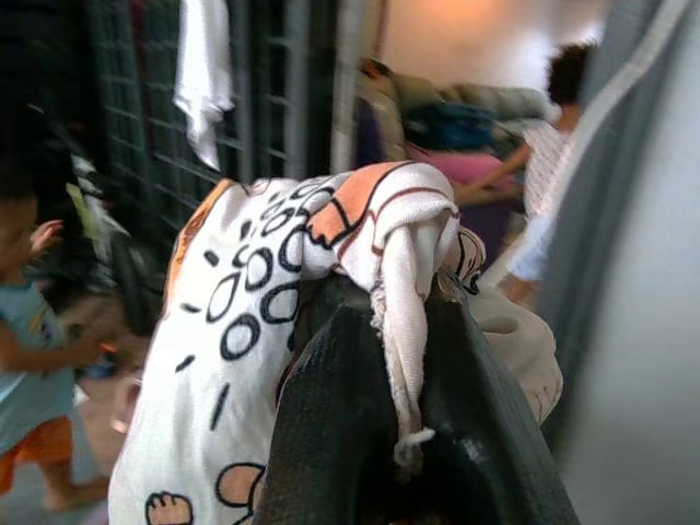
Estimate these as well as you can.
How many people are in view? Two people
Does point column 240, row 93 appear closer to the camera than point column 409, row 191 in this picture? nope
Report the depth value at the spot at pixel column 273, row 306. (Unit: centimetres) 8.5 cm
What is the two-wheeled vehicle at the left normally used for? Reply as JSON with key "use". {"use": "riding"}
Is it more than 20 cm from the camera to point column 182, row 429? nope
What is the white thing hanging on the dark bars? A piece of white cloth
